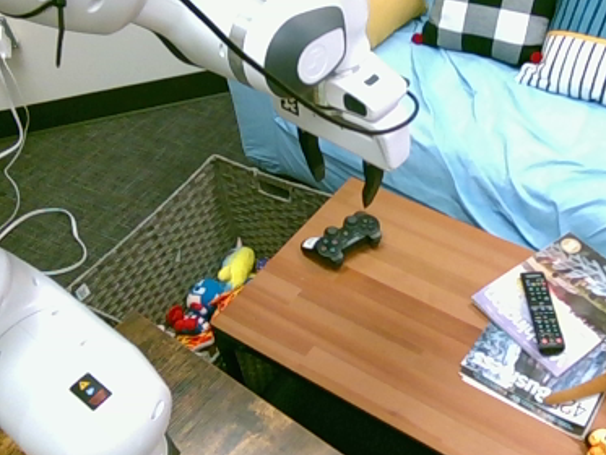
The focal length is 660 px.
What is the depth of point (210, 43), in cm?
67.1
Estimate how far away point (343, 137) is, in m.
0.83
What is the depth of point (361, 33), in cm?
73.1
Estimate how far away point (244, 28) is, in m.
0.65
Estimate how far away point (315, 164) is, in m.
0.92
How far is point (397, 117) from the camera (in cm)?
77.9
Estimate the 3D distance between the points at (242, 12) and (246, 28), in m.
0.02
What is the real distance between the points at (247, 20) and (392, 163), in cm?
24.4
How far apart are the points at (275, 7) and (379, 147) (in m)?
0.22
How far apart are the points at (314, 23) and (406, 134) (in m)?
0.20
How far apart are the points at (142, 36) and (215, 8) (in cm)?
20.1
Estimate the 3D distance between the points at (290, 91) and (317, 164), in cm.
26.3
